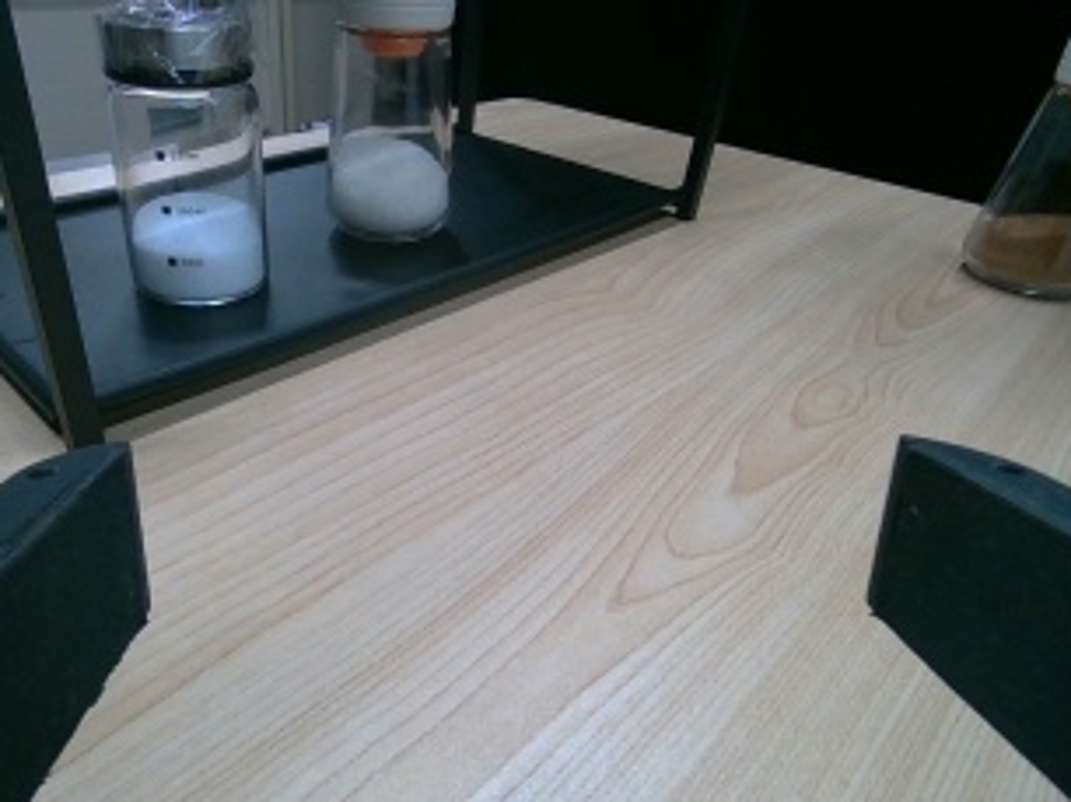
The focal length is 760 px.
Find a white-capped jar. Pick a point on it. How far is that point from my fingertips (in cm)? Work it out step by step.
Where the fingertips would meet: at (488, 471), depth ≈ 11.4 cm
White-capped jar: at (393, 131), depth ≈ 41.3 cm
Forward = object depth - fingertip depth = 41.3 - 11.4 = 29.9 cm
Right of the fingertips ≈ -2.6 cm
Down from the fingertips ≈ -16.5 cm
Total distance = √(forward² + right² + down²) = √(29.9² + (-2.6)² + (-16.5)²) = 34.2 cm
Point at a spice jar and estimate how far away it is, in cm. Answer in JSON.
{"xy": [1058, 194], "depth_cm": 45.1}
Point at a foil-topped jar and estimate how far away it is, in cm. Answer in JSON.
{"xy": [190, 166], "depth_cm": 34.0}
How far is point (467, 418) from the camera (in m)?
0.328
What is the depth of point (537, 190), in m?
0.551
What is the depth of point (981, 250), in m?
0.493
